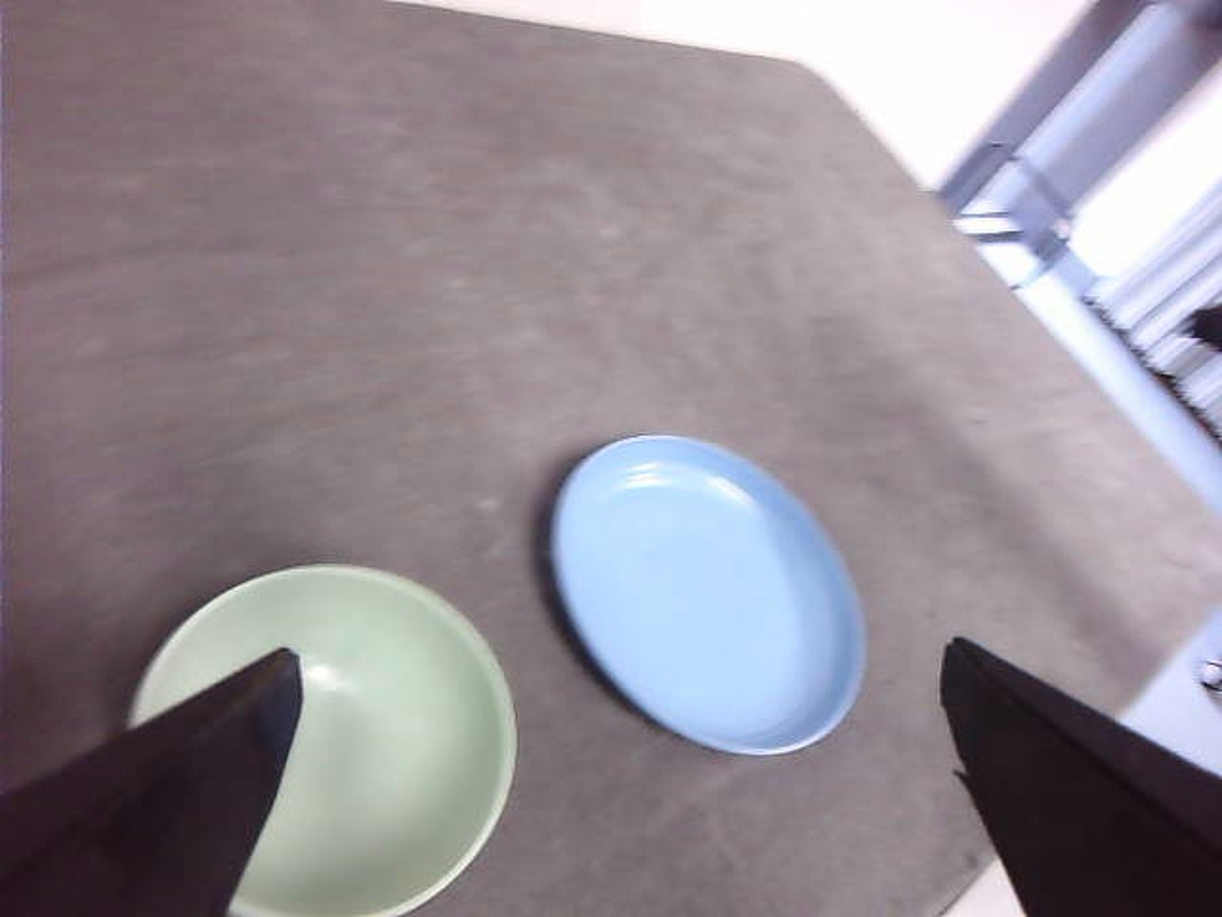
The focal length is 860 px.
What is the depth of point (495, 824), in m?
0.385
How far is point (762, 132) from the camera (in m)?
0.937
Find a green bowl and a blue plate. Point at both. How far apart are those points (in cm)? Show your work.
Green bowl: pixel (392, 793), depth ≈ 36.7 cm
Blue plate: pixel (711, 597), depth ≈ 51.0 cm
Difference across the image ≈ 16.0 cm
Depth difference = 51.0 − 36.7 = 14.3 cm
Straight-line distance = √(difference across the image² + depth difference²) = √(16.0² + 14.3²) = 21.5 cm
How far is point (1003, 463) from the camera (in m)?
0.766
